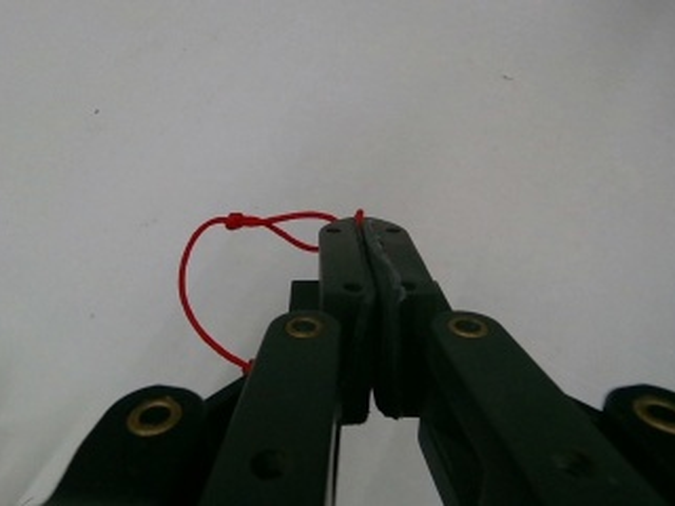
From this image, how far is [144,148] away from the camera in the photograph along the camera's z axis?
207 millimetres

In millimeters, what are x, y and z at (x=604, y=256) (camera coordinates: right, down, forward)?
(102, 1, 176)

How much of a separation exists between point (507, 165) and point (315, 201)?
8.3 centimetres

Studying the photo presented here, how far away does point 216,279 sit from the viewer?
17.6 cm

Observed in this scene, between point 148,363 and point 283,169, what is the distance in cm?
9.5

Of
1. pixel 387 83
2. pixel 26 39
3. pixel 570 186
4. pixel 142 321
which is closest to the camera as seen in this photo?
pixel 142 321

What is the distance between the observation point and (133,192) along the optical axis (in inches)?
7.70

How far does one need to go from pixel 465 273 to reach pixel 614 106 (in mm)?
112

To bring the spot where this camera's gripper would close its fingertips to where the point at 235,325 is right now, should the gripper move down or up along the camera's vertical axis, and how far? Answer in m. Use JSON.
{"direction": "down", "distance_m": 0.019}

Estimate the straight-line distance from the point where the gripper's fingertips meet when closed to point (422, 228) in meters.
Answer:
0.077

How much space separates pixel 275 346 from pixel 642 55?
24.4cm

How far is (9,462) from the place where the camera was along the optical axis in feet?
0.489

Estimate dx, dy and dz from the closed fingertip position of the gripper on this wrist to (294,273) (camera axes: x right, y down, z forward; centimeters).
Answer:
(-2.4, 0.0, 6.3)

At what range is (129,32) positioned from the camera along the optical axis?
24.3 centimetres

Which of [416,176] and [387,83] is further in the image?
[387,83]

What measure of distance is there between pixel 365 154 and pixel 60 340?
0.142 metres

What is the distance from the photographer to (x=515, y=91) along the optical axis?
0.703 ft

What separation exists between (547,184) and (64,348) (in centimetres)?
20.0

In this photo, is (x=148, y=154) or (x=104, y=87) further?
(x=104, y=87)

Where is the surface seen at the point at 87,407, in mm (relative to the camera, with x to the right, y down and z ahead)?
(-87, 54, 156)

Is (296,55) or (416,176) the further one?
(296,55)

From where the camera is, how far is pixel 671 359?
158 millimetres

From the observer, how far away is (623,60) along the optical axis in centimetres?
22.1

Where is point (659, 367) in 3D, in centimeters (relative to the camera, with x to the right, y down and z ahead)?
(10.9, 3.9, 15.7)

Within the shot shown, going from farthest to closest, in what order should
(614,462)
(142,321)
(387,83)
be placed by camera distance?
(387,83), (142,321), (614,462)

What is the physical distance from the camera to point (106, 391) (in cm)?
15.9

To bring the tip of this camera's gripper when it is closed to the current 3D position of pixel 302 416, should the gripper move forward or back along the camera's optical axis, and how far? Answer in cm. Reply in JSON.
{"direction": "back", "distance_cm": 5.7}
